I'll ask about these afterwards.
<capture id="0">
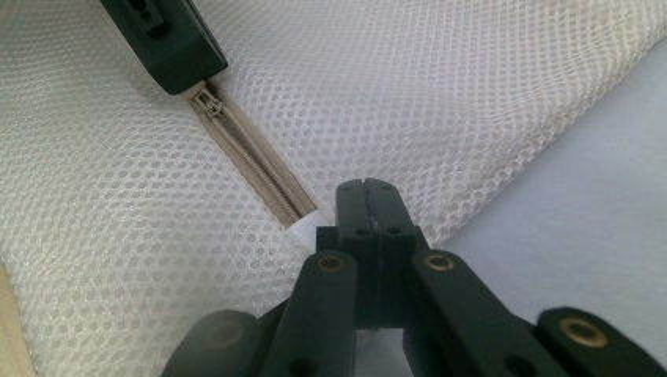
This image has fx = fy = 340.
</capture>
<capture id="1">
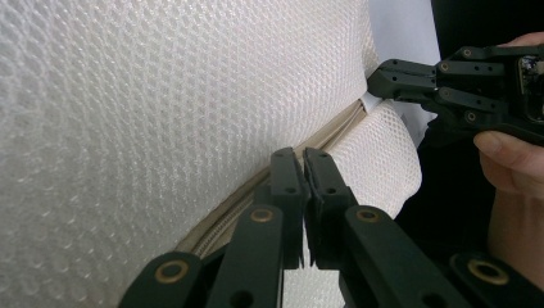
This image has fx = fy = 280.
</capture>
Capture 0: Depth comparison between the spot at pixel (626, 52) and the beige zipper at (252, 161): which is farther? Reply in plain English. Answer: The spot at pixel (626, 52) is more distant.
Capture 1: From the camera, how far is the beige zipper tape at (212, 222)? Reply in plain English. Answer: About 9.4 centimetres from the camera.
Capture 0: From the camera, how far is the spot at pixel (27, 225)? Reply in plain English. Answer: About 9.9 centimetres.
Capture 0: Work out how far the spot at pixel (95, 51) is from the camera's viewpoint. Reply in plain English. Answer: Around 14.6 centimetres.
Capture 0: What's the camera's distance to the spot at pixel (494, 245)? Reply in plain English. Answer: It's roughly 13.2 centimetres from the lens.
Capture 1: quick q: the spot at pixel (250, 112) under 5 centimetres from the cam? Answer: no
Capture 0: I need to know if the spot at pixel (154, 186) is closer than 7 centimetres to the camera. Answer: no
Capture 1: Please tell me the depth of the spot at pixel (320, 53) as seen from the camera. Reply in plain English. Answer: The camera is 14.8 centimetres from the spot at pixel (320, 53).
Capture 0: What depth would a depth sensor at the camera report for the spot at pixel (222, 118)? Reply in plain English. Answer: It's 12.0 centimetres away.
